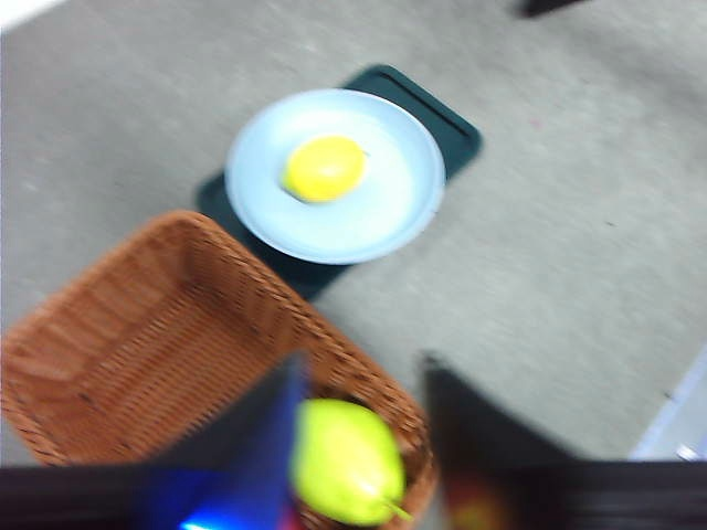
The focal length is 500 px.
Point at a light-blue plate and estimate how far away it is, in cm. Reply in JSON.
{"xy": [387, 210], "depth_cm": 48.1}
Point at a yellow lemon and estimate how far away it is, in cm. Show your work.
Location: (324, 168)
Endpoints: (283, 169), (365, 169)
Apparent size = 365 - 283 = 82 px
Physical size ~ 7.5 cm
Distance = focal length * physical size / apparent size = 500 * 7.5 / 82 = 45.7 cm
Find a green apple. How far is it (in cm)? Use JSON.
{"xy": [343, 458], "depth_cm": 30.8}
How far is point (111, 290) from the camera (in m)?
0.401
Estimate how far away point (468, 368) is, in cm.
41.9
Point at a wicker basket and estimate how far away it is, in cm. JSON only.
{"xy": [122, 331], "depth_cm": 42.0}
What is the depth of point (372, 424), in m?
0.324
